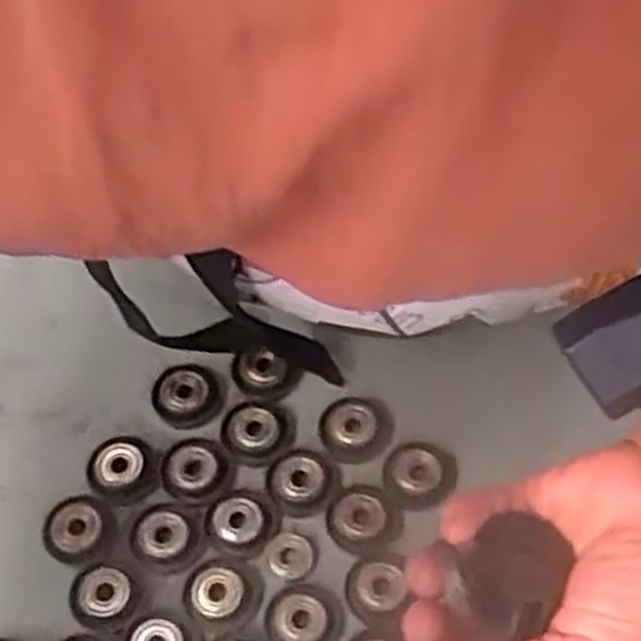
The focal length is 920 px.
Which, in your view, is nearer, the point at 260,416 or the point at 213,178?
the point at 213,178

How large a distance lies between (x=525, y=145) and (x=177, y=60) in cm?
8.2

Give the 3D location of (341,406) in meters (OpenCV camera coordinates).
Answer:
(0.010, 0.042, 0.436)

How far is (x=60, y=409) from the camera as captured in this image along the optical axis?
456mm

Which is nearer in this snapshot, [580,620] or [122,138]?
[122,138]

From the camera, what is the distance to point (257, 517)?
40.8 cm

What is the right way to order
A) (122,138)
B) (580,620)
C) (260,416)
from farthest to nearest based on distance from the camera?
(260,416) > (580,620) > (122,138)

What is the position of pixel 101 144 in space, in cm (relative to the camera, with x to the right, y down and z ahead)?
(-5.4, -4.2, 24.0)

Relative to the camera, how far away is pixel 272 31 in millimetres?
213

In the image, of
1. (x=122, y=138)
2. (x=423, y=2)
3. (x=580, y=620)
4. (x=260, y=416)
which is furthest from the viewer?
(x=260, y=416)

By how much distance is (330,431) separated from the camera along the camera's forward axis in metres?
0.44

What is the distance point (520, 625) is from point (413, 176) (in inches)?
6.19

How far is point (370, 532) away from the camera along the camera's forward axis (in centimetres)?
40.6

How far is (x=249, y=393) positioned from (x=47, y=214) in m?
0.19

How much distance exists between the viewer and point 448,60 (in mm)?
204

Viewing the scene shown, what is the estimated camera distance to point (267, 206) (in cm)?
25.0

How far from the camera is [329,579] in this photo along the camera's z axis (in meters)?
0.40

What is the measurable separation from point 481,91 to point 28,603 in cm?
30.8

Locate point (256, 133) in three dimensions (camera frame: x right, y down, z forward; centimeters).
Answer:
(-1.5, -4.4, 23.1)

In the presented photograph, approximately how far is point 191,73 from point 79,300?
288 millimetres

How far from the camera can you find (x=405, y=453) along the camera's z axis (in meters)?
0.42

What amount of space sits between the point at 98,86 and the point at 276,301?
175mm

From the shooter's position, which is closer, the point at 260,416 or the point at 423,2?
the point at 423,2
